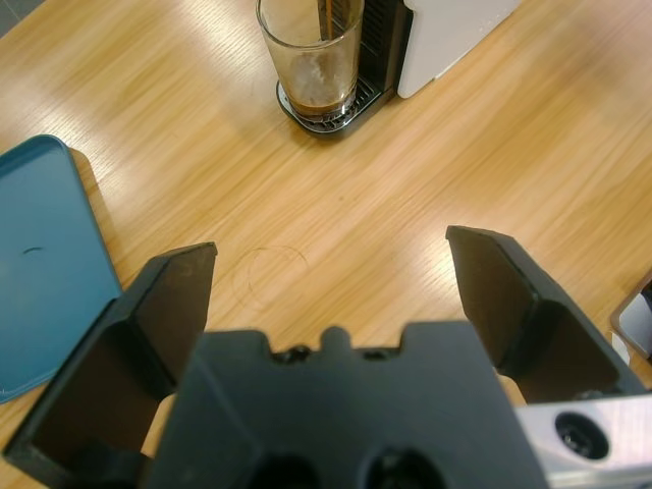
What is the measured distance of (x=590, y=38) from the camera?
298 millimetres

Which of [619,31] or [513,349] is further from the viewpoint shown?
[619,31]

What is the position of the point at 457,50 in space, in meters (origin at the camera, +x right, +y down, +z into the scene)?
(0.118, -0.201, 0.282)

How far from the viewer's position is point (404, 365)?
50mm

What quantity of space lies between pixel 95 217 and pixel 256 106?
0.191m

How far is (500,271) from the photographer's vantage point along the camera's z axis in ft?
0.285

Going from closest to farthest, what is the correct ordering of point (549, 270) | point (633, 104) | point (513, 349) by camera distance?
point (513, 349), point (549, 270), point (633, 104)

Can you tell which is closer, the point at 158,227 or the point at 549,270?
the point at 549,270

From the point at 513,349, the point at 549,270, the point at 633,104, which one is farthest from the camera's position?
the point at 633,104

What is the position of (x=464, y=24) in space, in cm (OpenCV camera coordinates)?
(11.1, -20.2, 25.2)

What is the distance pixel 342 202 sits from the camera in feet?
0.930

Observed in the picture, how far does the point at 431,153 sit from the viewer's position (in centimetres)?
28.6

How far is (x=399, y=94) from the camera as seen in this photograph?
284 mm

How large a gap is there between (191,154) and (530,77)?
1.122ft

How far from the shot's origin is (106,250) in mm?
281

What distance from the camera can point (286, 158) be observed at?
292 millimetres

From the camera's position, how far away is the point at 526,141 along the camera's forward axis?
284mm

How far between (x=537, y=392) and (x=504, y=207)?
0.238 m

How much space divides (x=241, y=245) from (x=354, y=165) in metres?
0.130

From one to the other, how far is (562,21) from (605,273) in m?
0.263

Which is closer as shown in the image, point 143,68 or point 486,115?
point 486,115

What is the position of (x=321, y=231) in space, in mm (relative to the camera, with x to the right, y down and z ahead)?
(-10, -30, 280)

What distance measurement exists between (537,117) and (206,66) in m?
0.334
